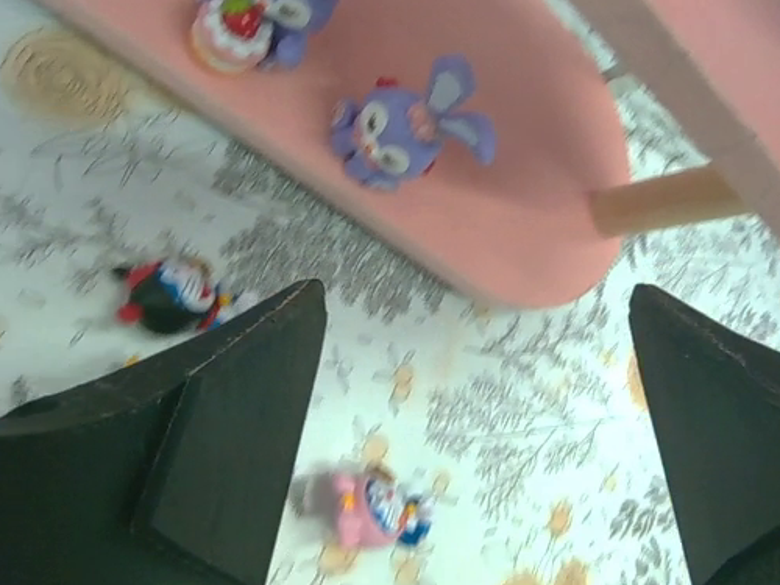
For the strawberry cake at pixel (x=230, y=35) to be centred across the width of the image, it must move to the right.
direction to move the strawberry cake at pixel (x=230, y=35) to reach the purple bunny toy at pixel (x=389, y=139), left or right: right
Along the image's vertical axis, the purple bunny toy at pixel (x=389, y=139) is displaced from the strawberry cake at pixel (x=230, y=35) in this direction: down.
